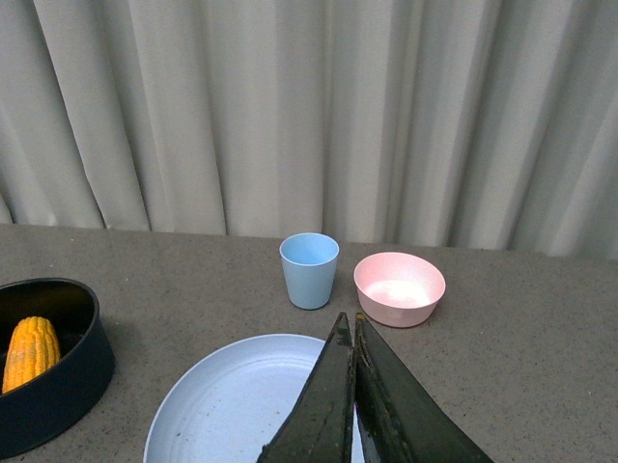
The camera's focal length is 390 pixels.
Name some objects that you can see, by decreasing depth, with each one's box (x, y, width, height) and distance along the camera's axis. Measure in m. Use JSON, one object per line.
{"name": "gray curtain", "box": [0, 0, 618, 259], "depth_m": 0.599}
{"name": "pink bowl", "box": [353, 252, 92, 76], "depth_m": 0.560}
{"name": "blue cup", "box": [280, 232, 59, 78], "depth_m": 0.546}
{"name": "yellow corn", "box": [2, 316, 58, 78], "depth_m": 0.408}
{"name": "white plate", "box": [143, 334, 181, 129], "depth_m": 0.395}
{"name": "black pot", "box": [0, 279, 115, 180], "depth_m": 0.339}

